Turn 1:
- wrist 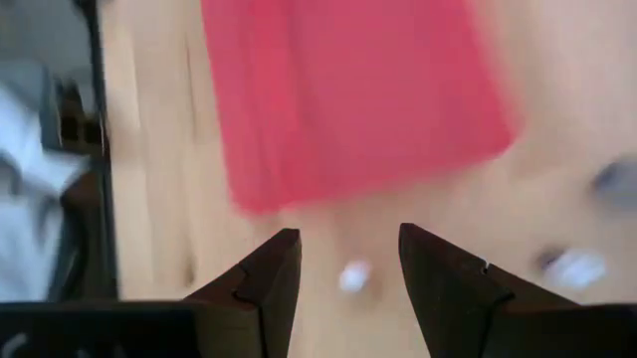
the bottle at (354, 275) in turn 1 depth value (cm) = 25.4
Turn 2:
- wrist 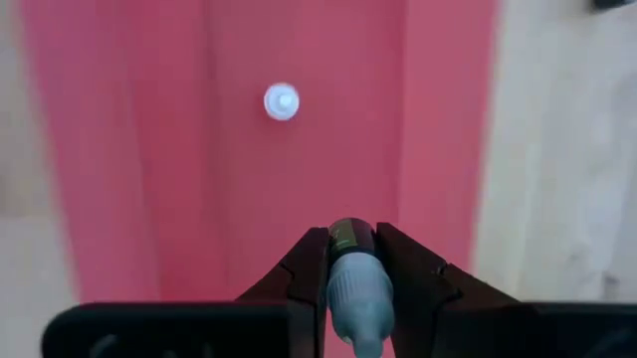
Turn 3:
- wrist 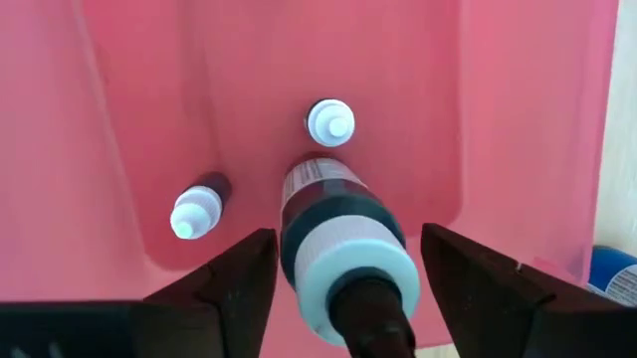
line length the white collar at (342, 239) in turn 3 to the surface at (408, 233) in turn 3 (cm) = 10.3
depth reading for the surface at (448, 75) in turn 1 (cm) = 25.3
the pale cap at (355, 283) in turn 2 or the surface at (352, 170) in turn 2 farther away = surface at (352, 170) in turn 2
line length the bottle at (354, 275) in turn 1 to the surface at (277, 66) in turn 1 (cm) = 19.8
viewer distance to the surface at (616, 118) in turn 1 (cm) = 21.6
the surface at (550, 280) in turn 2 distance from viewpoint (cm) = 27.4
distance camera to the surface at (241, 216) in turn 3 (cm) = 15.7
